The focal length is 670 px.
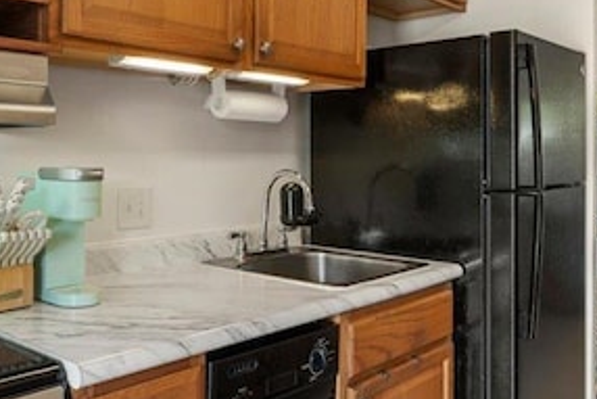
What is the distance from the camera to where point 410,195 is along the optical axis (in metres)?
2.32

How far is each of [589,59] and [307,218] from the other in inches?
49.7

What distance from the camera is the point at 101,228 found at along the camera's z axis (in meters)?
1.91

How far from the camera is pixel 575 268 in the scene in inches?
104

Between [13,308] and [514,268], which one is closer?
[13,308]

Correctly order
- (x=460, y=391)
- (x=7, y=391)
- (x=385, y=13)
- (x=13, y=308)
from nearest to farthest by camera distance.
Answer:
(x=7, y=391) < (x=13, y=308) < (x=460, y=391) < (x=385, y=13)

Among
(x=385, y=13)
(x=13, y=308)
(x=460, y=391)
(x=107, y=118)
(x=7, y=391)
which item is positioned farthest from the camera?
(x=385, y=13)

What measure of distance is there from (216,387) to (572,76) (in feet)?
5.94

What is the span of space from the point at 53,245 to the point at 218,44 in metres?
0.67

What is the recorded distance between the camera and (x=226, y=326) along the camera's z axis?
1.42m

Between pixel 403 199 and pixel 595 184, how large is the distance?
0.97 meters

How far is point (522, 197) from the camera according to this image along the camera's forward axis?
2194 millimetres

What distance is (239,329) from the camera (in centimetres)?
144

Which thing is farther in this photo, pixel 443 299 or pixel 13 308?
pixel 443 299

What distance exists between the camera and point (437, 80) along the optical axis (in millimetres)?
2243

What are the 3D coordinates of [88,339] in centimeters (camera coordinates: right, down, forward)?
(-41, 27, 127)

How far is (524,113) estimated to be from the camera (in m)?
2.17

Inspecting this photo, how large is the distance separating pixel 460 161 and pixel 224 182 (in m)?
0.78

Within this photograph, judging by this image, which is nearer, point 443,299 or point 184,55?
point 184,55

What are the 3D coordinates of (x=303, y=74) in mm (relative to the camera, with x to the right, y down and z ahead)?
(9, -383, 2027)

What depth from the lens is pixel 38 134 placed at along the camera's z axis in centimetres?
173

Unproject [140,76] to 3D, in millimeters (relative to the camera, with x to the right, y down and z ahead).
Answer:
(-497, -387, 2020)

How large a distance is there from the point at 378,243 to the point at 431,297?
340mm
